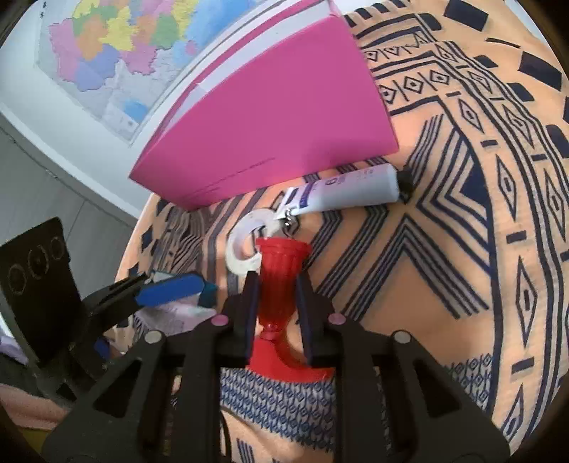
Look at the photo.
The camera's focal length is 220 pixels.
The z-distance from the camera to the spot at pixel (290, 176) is 0.192 meters.
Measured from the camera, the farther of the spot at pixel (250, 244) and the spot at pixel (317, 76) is the spot at pixel (250, 244).
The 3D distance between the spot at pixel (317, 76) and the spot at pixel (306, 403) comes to 0.184 meters.
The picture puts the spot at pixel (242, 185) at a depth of 0.219 meters.
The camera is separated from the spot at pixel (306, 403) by 0.093 meters.
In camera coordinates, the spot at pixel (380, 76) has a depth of 0.186 meters.
